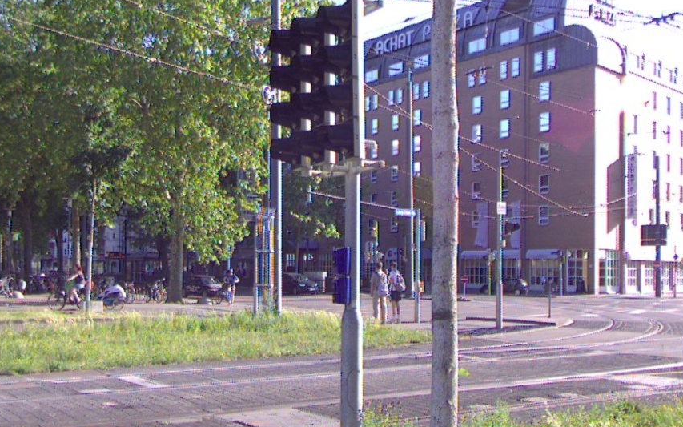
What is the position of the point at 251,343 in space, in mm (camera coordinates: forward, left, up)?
(15520, 1816, -2480)

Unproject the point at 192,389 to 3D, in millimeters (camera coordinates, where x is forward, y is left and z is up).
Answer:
(10081, 1954, -2211)

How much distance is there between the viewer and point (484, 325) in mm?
21796

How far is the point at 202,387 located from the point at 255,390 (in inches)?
28.9

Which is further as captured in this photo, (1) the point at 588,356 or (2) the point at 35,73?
(2) the point at 35,73

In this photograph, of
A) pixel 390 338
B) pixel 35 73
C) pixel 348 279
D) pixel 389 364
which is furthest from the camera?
pixel 35 73

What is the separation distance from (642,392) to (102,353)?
8.61 metres

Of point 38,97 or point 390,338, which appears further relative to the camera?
point 38,97

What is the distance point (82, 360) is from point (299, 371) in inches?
141

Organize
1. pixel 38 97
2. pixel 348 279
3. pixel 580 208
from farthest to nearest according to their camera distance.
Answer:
pixel 580 208 → pixel 38 97 → pixel 348 279

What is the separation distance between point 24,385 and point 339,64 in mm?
6915

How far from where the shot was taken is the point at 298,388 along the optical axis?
34.2 feet

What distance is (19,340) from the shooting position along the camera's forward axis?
13069 mm

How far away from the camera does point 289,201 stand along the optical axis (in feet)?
189

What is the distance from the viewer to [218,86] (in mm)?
33511

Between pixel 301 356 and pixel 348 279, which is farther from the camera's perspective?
pixel 301 356

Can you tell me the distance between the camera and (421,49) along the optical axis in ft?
10.9

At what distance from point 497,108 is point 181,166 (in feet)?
155

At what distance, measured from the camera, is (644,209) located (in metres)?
80.9

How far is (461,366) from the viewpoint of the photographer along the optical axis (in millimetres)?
13083

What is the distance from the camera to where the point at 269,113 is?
240 inches

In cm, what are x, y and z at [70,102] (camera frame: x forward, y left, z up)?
(3185, 1121, 445)

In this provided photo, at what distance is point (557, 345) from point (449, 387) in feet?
23.3
